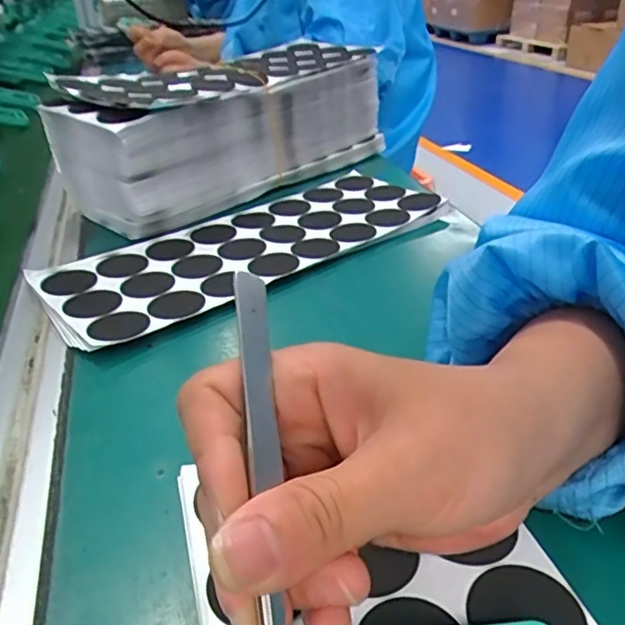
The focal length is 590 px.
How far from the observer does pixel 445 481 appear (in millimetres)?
144

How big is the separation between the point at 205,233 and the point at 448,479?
1.156 feet

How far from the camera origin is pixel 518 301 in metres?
0.245

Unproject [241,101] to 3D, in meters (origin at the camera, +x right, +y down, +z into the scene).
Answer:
(-0.058, -0.172, 0.485)

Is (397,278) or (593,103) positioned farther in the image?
(397,278)

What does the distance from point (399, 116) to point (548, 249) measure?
0.836m

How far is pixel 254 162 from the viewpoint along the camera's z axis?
0.519 metres

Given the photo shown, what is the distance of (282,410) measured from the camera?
0.531 feet

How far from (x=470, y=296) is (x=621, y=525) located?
10.0 centimetres

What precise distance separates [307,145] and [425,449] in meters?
0.462

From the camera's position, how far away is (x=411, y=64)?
0.973 metres

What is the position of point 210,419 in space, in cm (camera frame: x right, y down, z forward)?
(-2.6, 2.8, 15.3)

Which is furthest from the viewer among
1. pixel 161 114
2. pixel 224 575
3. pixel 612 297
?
pixel 161 114

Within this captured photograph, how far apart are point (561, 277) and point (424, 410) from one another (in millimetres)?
97

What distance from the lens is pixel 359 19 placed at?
2.559 ft

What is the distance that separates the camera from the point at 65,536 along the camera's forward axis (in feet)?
0.737

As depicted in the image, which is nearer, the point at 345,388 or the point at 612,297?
the point at 345,388

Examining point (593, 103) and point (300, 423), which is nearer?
point (300, 423)

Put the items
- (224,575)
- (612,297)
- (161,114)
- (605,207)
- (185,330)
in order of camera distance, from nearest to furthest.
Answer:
1. (224,575)
2. (612,297)
3. (605,207)
4. (185,330)
5. (161,114)

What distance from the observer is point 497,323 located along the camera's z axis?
243mm

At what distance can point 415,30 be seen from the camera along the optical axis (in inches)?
37.96

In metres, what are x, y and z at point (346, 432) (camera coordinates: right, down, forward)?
(0.009, 0.033, 0.160)

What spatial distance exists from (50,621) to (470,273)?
0.642 feet
